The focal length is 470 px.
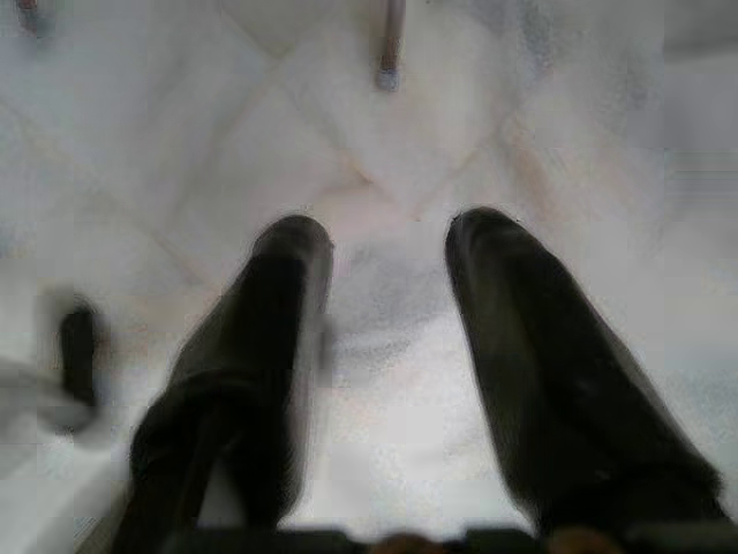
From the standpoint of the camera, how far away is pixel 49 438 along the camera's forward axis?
64.0cm

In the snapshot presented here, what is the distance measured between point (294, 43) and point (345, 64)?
0.07 meters

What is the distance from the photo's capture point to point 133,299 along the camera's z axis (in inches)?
25.04

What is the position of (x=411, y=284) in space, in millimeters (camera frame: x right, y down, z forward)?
(64, 20, 644)

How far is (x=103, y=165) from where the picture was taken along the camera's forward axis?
629 mm

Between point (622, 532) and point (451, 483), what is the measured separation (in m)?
0.64

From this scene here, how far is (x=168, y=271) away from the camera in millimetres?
636

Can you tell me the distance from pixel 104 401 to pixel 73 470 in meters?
0.11

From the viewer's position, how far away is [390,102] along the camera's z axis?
0.63 meters

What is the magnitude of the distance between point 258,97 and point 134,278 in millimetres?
297

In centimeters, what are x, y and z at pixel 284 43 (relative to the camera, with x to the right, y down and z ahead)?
(-10.7, -30.4, 62.8)

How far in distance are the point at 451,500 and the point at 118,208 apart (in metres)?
0.61

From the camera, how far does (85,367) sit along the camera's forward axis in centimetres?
61.5

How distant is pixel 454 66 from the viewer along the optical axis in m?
0.64

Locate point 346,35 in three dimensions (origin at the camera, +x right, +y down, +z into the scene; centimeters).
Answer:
(-2.4, -31.5, 62.8)

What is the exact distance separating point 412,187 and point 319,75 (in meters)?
0.19

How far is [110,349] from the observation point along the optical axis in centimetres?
63.8

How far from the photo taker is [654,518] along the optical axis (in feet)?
0.21
